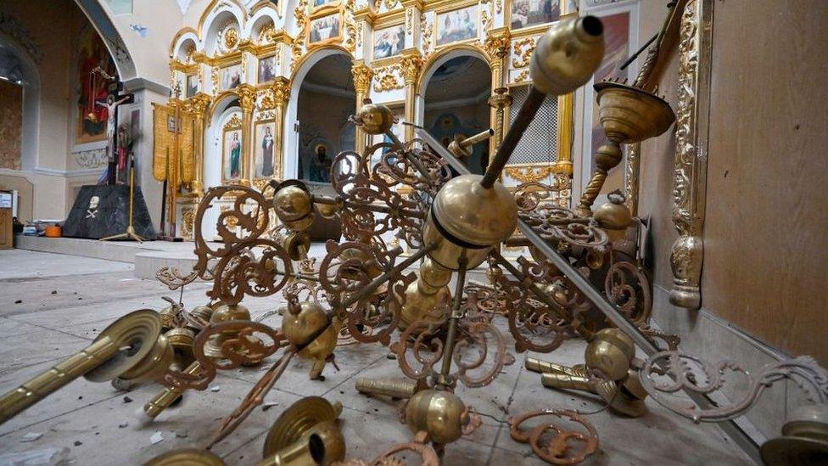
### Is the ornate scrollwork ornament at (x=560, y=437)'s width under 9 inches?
yes

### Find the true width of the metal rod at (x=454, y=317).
around 0.6 inches

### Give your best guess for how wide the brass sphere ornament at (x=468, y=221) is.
around 6.2 inches

